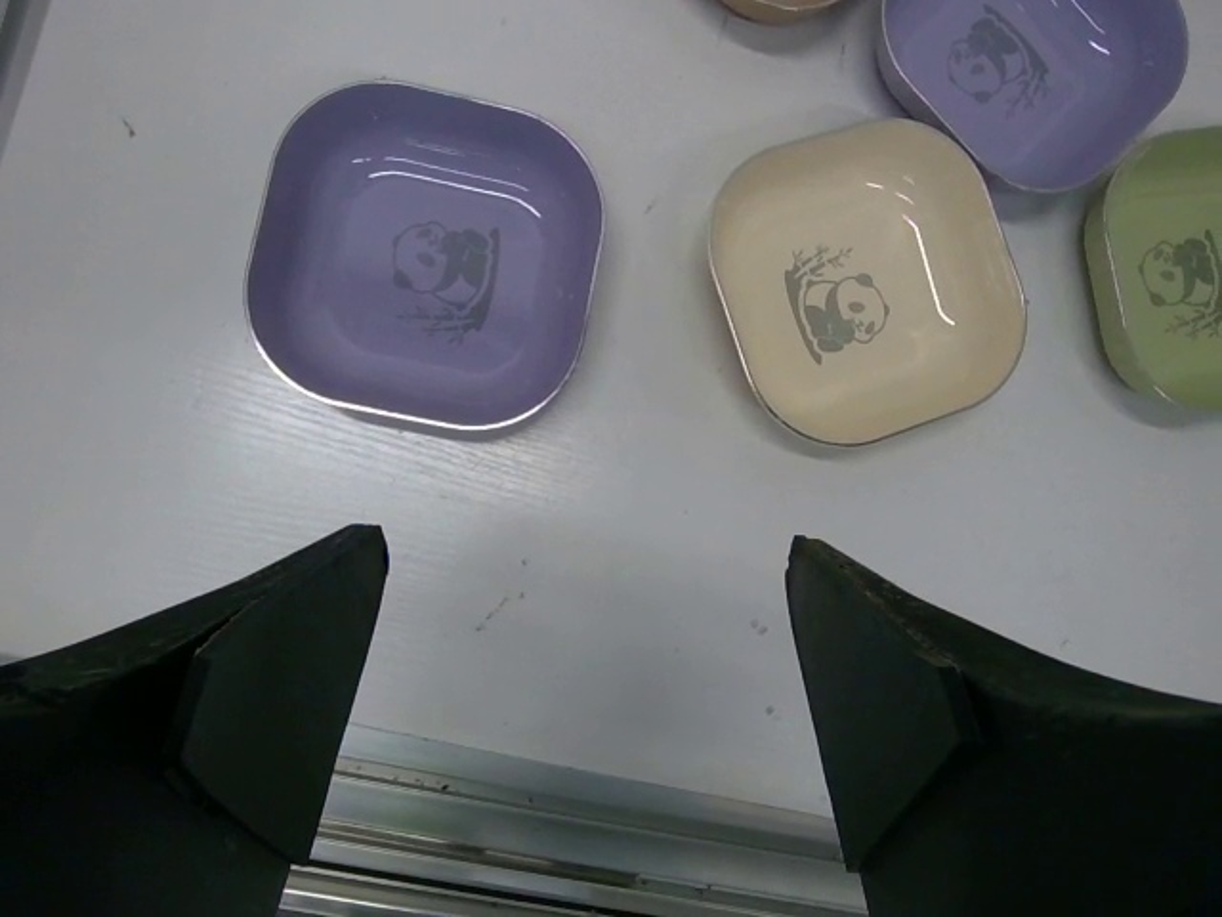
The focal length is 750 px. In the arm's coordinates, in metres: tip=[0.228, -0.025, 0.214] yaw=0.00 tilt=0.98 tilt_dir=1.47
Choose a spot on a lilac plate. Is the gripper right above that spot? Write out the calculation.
Lilac plate: at (430, 234)
Going straight down, the gripper lands at: (534, 539)
Error right in the image ≈ -0.051 m
Error up in the image ≈ 0.141 m
Image right, in the arm's axes = (cos(yaw), sin(yaw)) = (cos(0.00), sin(0.00)) = (1.000, 0.000)
Image up, in the arm's axes = (-sin(yaw), cos(yaw)) = (0.000, 1.000)
Move = error right · image right + error up · image up = -0.051 · (1.000, 0.000) + 0.141 · (0.000, 1.000) = (-0.051, 0.141) m
Target = tip + move = (0.228, -0.025) + (-0.051, 0.141) = (0.177, 0.116) m
Length of the move = √((-0.051)² + 0.141²) = 0.150 m
Lined up (within 0.02 m)? 0.150 ≥ 0.02, so no
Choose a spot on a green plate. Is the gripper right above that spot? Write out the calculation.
Green plate: at (1156, 220)
Going straight down, the gripper lands at: (534, 539)
Error right in the image ≈ 0.331 m
Error up in the image ≈ 0.174 m
Image right, in the arm's axes = (cos(yaw), sin(yaw)) = (cos(0.00), sin(0.00)) = (1.000, 0.000)
Image up, in the arm's axes = (-sin(yaw), cos(yaw)) = (0.000, 1.000)
Move = error right · image right + error up · image up = 0.331 · (1.000, 0.000) + 0.174 · (0.000, 1.000) = (0.331, 0.174) m
Target = tip + move = (0.228, -0.025) + (0.331, 0.174) = (0.559, 0.149) m
Length of the move = √(0.331² + 0.174²) = 0.374 m
Lined up (within 0.02 m)? 0.374 ≥ 0.02, so no
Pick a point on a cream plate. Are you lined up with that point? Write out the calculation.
Cream plate: at (860, 256)
Going straight down, the gripper lands at: (534, 539)
Error right in the image ≈ 0.161 m
Error up in the image ≈ 0.143 m
Image right, in the arm's axes = (cos(yaw), sin(yaw)) = (cos(0.00), sin(0.00)) = (1.000, 0.000)
Image up, in the arm's axes = (-sin(yaw), cos(yaw)) = (0.000, 1.000)
Move = error right · image right + error up · image up = 0.161 · (1.000, 0.000) + 0.143 · (0.000, 1.000) = (0.161, 0.143) m
Target = tip + move = (0.228, -0.025) + (0.161, 0.143) = (0.389, 0.118) m
Length of the move = √(0.161² + 0.143²) = 0.215 m
Lined up (within 0.02 m)? 0.215 ≥ 0.02, so no
